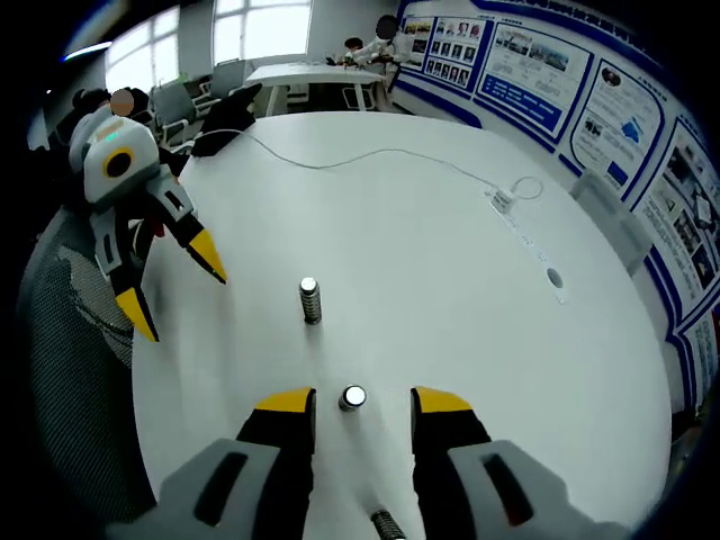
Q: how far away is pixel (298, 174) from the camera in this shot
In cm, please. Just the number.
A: 35.5
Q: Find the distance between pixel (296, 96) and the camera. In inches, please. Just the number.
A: 120.5
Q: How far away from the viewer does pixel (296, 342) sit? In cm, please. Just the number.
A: 20.3
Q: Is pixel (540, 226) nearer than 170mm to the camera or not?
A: no
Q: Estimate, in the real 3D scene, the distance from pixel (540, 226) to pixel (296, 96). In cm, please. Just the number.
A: 430.0
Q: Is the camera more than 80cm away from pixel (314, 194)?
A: no
